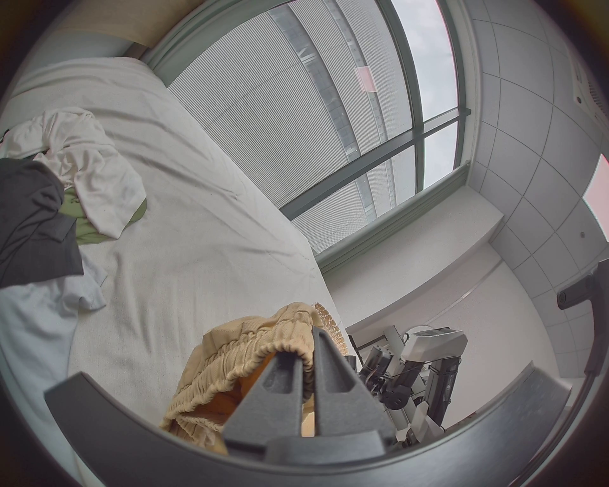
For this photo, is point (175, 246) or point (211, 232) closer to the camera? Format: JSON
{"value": "point (175, 246)"}
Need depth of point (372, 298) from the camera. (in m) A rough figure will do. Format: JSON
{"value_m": 1.8}
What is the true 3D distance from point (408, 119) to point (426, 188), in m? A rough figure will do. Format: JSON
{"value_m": 0.9}
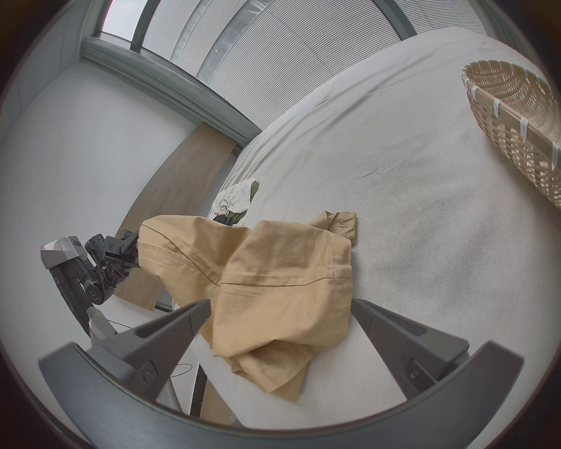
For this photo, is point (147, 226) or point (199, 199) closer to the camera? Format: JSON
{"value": "point (147, 226)"}
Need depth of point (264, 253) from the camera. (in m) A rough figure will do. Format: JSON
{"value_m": 0.2}
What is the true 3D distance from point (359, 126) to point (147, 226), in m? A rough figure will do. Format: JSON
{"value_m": 0.4}
